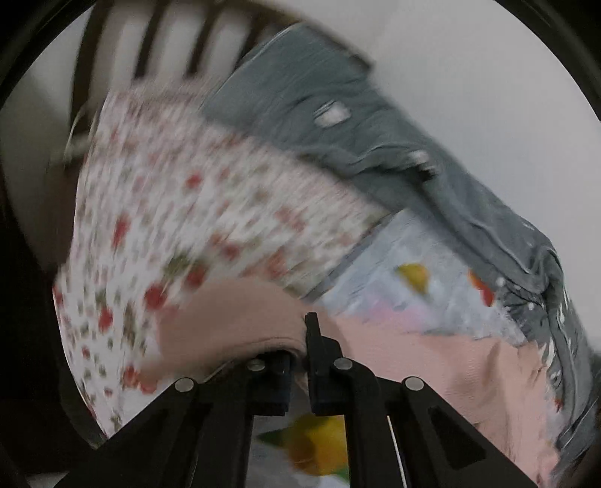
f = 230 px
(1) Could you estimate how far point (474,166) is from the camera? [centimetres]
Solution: 58.7 cm
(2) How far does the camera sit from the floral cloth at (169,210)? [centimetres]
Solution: 17.4 cm
